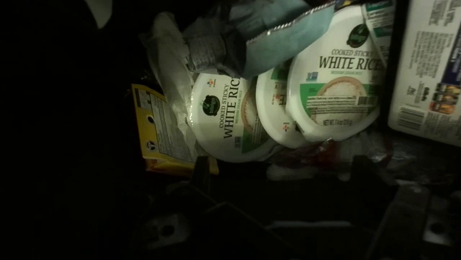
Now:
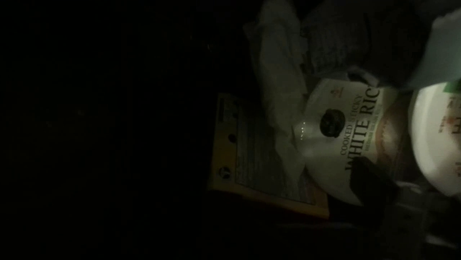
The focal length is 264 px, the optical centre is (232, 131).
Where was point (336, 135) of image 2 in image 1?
[215, 114]
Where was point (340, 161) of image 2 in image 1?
[220, 132]
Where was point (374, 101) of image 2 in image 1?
[237, 88]
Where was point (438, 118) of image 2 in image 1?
[270, 95]
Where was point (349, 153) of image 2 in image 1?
[225, 126]
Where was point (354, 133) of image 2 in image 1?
[227, 111]
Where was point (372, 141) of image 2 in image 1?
[239, 116]
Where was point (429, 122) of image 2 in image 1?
[265, 99]
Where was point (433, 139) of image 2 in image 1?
[269, 109]
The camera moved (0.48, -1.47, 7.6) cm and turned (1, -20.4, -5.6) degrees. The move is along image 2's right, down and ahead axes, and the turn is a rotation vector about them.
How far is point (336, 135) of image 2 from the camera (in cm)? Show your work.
In image 1: (215, 114)
Lens distortion: small
Without the rotation = (215, 114) rotated by (-1, 20.4, 5.6) degrees = (313, 121)
Shift in x = 313 − 336 = -23 px
Pixels from centre = 313 − 232 = 81 px
Depth = (focal length × move right − pixels from centre × move ahead) ÷ shift = (264 × 0.48 − 81 × 7.6) ÷ (-23) = (126.72 − 615.6) ÷ (-23) = -488.88 ÷ (-23) = 21.3 cm
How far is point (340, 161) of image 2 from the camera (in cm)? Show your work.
In image 1: (220, 132)
Lens distortion: small
Without the rotation = (220, 132) rotated by (-1, 20.4, 5.6) degrees = (316, 140)
Shift in x = 316 − 340 = -24 px
Pixels from centre = 316 − 232 = 84 px
Depth = (focal length × move right − pixels from centre × move ahead) ÷ shift = (264 × 0.48 − 84 × 7.6) ÷ (-24) = (126.72 − 638.4) ÷ (-24) = -511.68 ÷ (-24) = 21.3 cm
